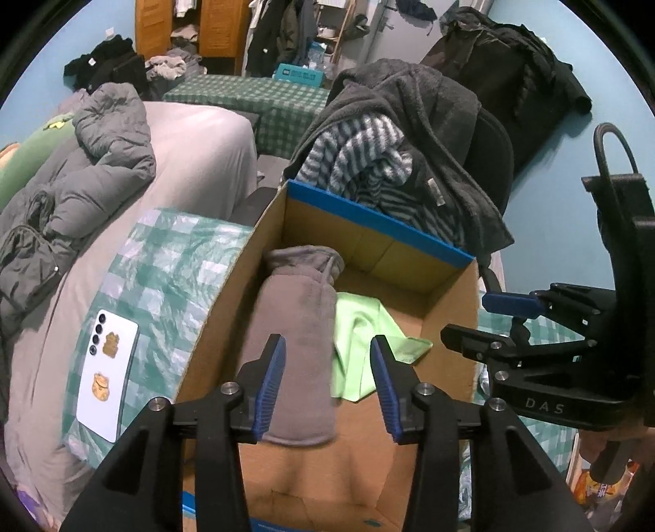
### depth from camera for the surface at (x=472, y=287)
Around 23.5 cm.

### What is the depth value of the surface at (x=242, y=385)?
Around 8.0 cm.

### How far off is the surface at (x=463, y=184) from whoever took this picture?
Around 42.6 cm.

### The surface at (x=337, y=144) further away than the surface at (x=231, y=244)? True or false?
True.

